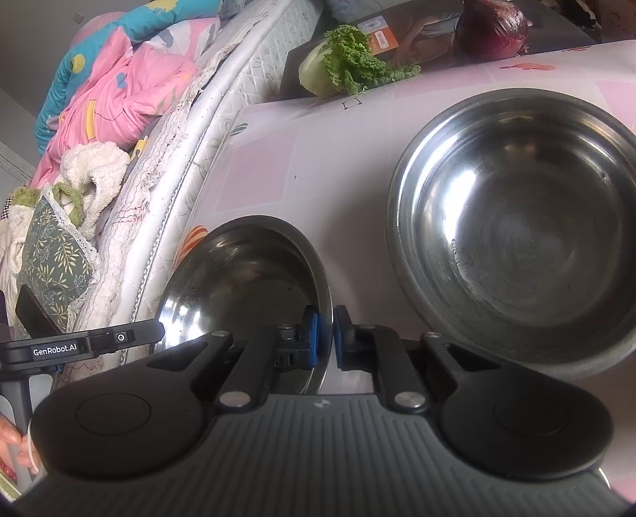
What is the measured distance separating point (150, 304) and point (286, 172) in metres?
0.298

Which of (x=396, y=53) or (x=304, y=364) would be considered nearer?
(x=304, y=364)

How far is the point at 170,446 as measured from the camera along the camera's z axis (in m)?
0.038

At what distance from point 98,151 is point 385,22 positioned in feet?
2.051

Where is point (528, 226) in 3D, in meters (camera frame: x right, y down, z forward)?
(0.125, -0.009, 0.149)

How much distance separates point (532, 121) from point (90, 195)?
65.9cm

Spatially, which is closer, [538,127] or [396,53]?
[538,127]

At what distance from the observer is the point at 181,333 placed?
196 mm

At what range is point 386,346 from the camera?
81mm

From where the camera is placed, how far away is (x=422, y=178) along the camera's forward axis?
0.535 feet

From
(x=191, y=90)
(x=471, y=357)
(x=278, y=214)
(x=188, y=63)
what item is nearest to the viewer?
(x=471, y=357)

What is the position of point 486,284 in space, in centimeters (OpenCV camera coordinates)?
(9.4, 2.5, 15.1)

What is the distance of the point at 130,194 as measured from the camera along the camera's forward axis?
387mm

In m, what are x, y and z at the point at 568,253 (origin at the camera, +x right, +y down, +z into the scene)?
(0.143, 0.007, 0.129)

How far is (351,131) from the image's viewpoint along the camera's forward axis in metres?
0.267

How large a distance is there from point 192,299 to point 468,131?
22.2cm

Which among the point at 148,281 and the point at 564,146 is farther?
the point at 148,281

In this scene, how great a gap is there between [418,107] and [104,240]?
0.439 m

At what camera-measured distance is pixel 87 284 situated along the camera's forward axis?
0.334 metres

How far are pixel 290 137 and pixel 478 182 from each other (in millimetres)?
211

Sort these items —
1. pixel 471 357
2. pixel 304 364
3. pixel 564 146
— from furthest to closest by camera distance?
pixel 564 146 → pixel 304 364 → pixel 471 357

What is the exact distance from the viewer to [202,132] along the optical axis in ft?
1.648

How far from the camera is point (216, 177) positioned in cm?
36.3
